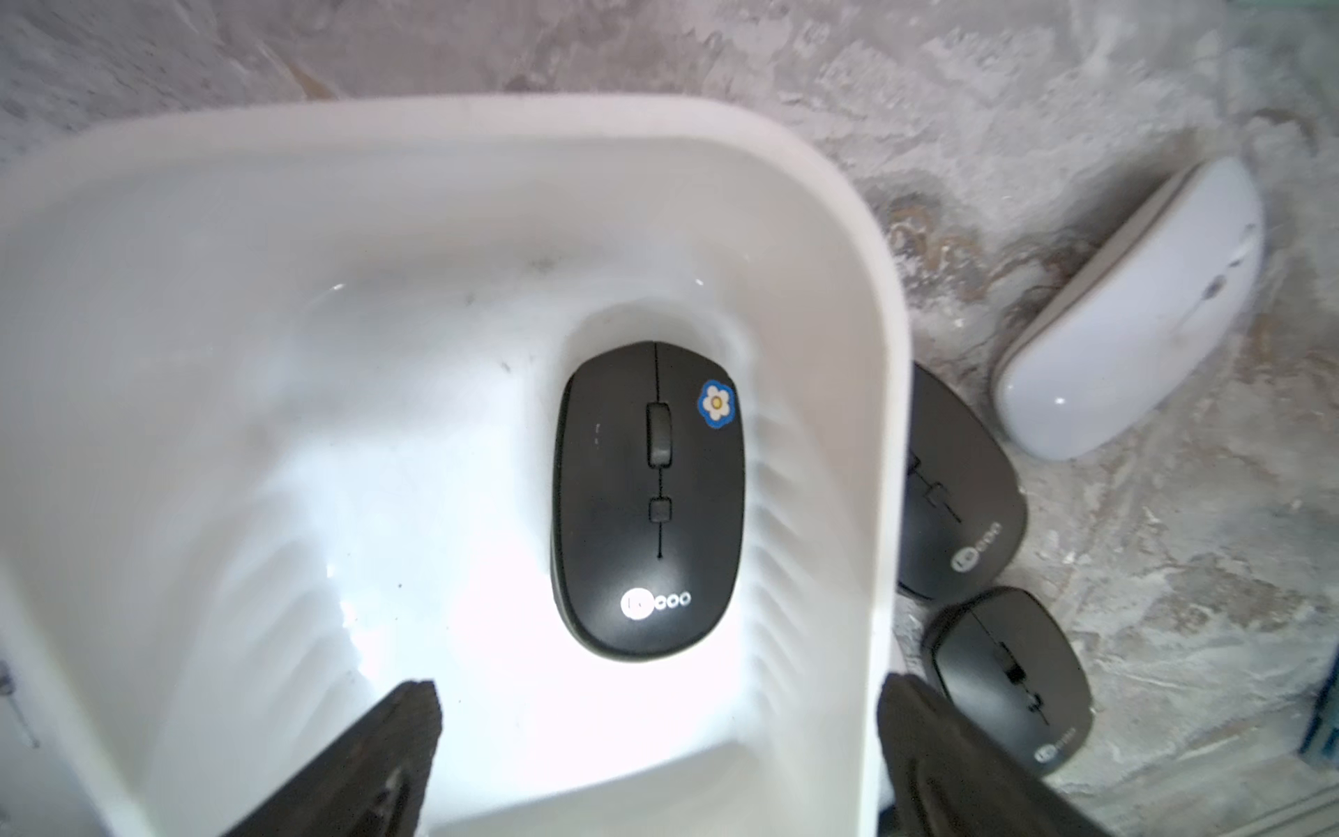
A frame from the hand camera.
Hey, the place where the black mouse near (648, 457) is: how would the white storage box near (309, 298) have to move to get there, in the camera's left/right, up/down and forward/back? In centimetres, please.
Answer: 8.9 cm to the right, 4.0 cm down, 0.7 cm forward.
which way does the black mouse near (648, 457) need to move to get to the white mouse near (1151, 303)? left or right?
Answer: Right.
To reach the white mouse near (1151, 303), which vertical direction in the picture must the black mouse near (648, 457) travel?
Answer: Up.
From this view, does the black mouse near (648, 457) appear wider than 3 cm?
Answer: Yes.
